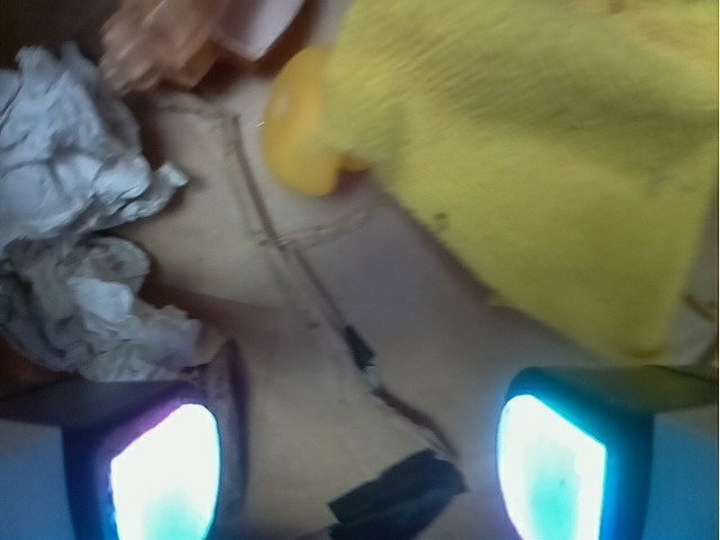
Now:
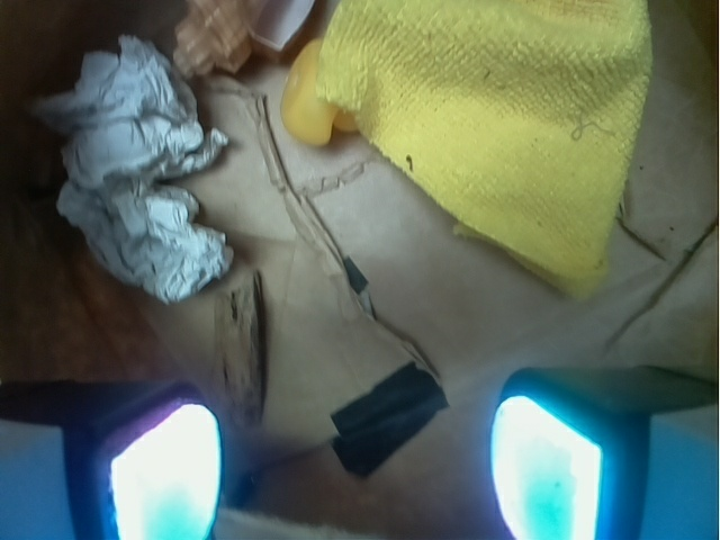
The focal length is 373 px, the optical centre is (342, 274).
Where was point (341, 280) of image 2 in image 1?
[343, 358]
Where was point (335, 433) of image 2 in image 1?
[334, 522]
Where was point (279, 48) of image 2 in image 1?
[256, 56]
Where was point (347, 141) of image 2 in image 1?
[350, 181]
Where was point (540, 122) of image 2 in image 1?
[612, 171]
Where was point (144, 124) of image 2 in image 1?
[61, 166]
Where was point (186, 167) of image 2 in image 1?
[127, 216]
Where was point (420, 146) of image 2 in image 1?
[455, 199]
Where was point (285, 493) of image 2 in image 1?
out of view
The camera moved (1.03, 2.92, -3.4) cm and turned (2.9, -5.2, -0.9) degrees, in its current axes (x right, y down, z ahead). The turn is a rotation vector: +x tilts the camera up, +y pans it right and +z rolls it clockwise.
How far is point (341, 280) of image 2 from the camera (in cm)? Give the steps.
Match in image 1: (343, 358)
Lens distortion: small
Without the rotation = (343, 358) rotated by (-2.9, 5.2, 0.9) degrees = (376, 379)
Shift in y = 379 − 280 = 99 px
Pixels from centre = 379 − 274 = 105 px
Depth = (focal length × move down − pixels from centre × move ahead) ÷ shift = (373 × 2.92 − 105 × (-3.4)) ÷ 99 = (1089.16 − (-357)) ÷ 99 = 1446.16 ÷ 99 = 14.6 cm
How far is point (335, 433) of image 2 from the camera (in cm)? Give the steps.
Match in image 1: (334, 522)
Lens distortion: too large to triangulate
Depth ≈ 16.5 cm
